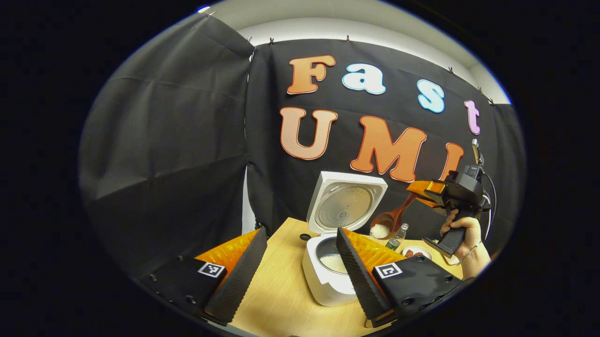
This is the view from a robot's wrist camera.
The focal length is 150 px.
Operator: how far is the spot at pixel (337, 269) from the wooden spoon at (398, 216) in real life
Options: 19.5 in | 11.5 in
Robot: 11.5 in
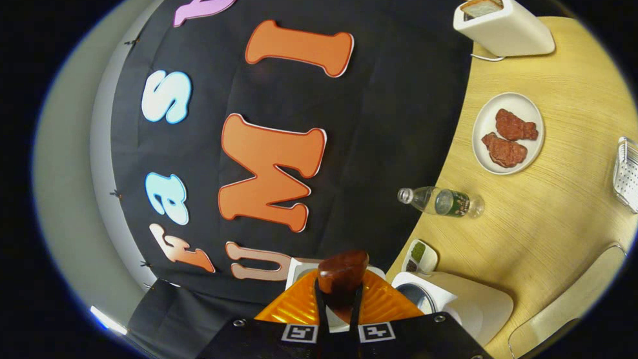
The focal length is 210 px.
Operator: how far is the cooker at (456, 307) from the spot at pixel (474, 215) in real life
Options: 17.7 in | 11.8 in | 7.9 in | 5.3 in
Robot: 11.8 in
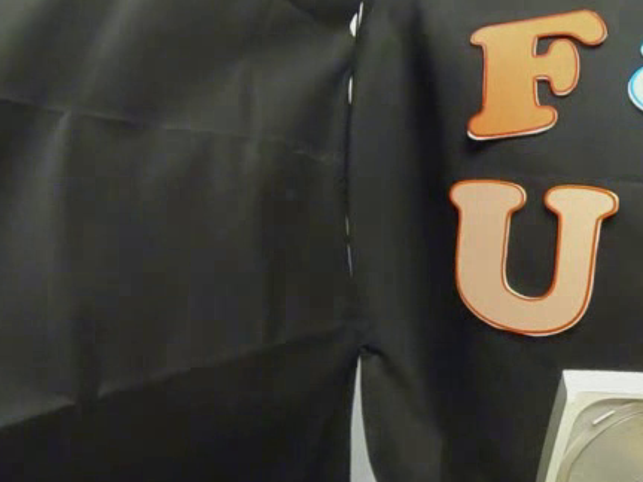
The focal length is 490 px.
Operator: how far is the spot at pixel (418, 396) from the spot at pixel (292, 183) in real life
Options: 9.5 in | 14.7 in | 22.7 in
Robot: 22.7 in
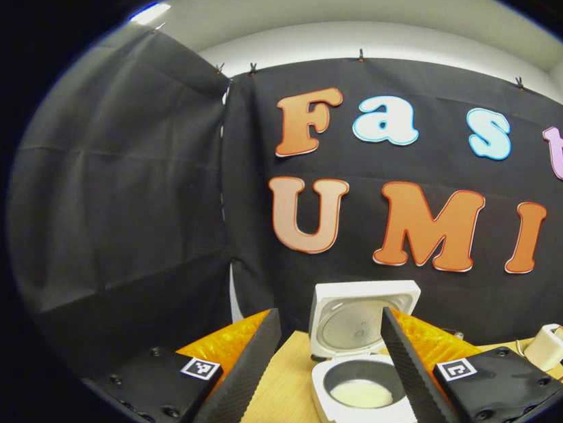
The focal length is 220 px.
Operator: how far is the spot at pixel (285, 304) from the spot at pixel (319, 330) in real life
Options: 23.5 in | 12.3 in | 6.4 in
Robot: 23.5 in
